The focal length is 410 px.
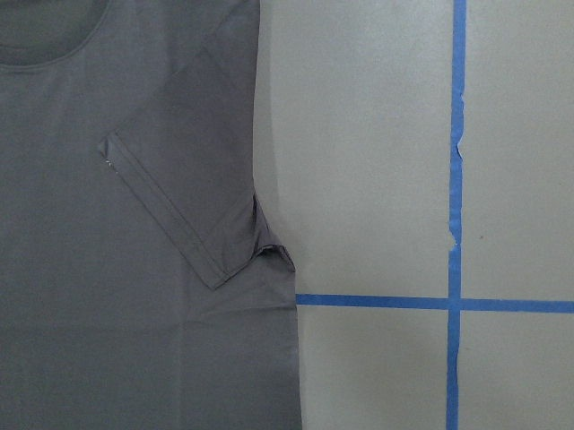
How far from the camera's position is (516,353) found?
0.346 meters

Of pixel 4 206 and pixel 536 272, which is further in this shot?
pixel 4 206

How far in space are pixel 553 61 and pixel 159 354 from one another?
42.6 cm

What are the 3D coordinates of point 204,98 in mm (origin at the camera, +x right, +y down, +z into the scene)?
(-76, -105, 377)

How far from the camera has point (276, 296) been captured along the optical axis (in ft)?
1.212

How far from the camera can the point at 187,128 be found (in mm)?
380

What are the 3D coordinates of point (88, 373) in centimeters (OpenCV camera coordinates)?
(-19.3, 15.5, 40.0)

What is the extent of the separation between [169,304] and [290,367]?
126 mm

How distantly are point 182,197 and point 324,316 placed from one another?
168 millimetres

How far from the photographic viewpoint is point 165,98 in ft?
1.256

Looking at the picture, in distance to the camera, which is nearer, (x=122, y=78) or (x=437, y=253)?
(x=437, y=253)

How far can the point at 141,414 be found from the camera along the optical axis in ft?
1.293

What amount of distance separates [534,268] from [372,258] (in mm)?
131

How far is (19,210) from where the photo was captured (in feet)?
1.335

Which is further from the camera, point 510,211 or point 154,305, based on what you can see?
point 154,305

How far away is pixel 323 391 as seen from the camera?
370mm

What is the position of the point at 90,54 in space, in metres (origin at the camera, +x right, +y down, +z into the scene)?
(-0.187, -0.151, 0.392)

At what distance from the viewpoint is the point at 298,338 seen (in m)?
0.371

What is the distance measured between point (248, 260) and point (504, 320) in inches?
8.76

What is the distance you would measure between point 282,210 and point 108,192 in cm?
16.7

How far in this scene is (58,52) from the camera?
1.299 feet
